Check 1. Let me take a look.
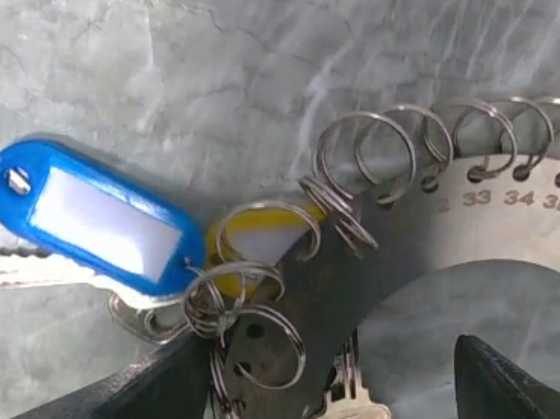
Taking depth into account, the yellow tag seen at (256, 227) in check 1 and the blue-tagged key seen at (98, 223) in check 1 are 35 mm apart.
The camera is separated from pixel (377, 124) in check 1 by 138 mm.
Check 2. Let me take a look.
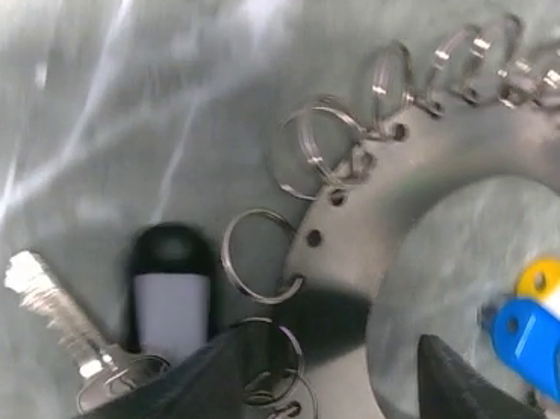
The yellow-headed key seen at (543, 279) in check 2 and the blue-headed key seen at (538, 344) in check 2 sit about 21 mm from each other.
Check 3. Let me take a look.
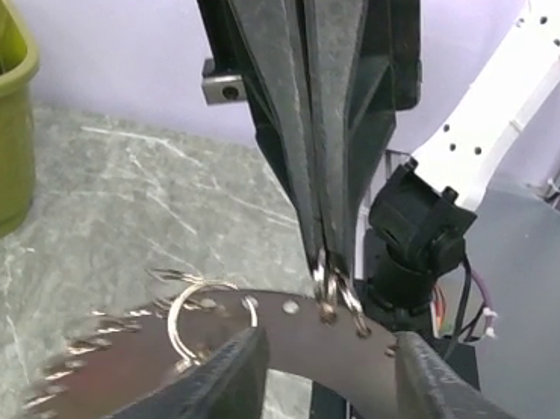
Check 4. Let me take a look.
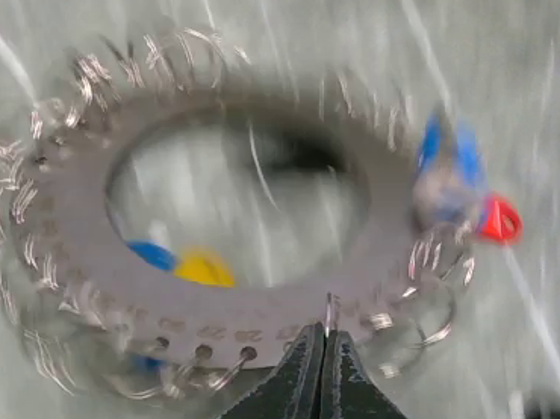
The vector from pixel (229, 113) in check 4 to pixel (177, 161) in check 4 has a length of 30 mm.
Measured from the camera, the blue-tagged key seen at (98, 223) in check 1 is 140 mm away.
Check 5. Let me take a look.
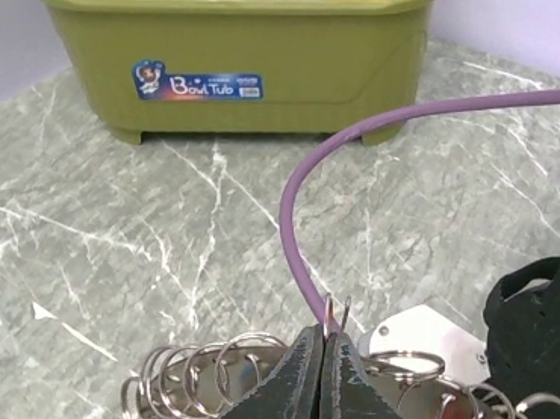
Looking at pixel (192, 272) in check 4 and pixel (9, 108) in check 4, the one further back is pixel (9, 108) in check 4.
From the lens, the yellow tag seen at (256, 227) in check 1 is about 143 mm away.
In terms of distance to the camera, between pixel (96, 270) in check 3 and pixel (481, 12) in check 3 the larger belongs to pixel (481, 12) in check 3.
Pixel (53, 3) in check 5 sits 541 mm from the camera.
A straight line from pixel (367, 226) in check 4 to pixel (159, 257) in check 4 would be 71 mm long.
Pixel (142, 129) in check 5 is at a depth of 639 mm.
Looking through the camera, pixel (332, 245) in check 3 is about 161 mm away.
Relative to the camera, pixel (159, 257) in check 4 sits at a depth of 194 mm.
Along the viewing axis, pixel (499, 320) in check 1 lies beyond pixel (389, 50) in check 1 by 22 mm.
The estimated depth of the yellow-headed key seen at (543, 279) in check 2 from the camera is 175 mm.
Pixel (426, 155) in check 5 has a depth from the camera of 628 mm.
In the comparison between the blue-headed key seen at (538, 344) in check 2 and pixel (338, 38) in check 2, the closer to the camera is pixel (338, 38) in check 2.
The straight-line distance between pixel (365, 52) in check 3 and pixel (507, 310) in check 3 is 505 mm.
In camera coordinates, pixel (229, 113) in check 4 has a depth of 242 mm.
